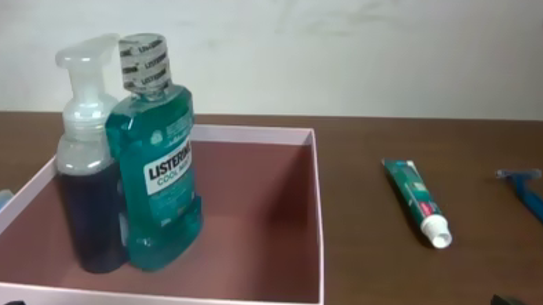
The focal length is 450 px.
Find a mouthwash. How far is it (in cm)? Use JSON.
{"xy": [149, 122], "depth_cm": 29.8}
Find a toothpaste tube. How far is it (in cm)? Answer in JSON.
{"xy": [432, 220], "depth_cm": 38.0}
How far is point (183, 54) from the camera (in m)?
0.598
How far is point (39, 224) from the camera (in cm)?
30.8
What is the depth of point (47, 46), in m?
0.601
